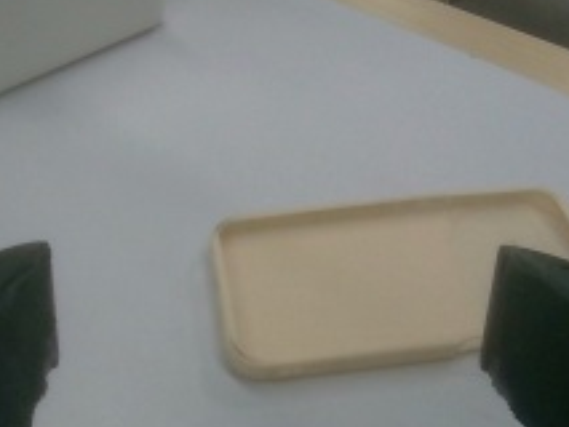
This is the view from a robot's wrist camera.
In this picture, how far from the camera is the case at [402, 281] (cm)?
Roughly 26.1 centimetres.
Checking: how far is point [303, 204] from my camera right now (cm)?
Point [303, 204] sits about 29.3 centimetres away.
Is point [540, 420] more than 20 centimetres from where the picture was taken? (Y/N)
N.
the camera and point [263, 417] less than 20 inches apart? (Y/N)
Y.
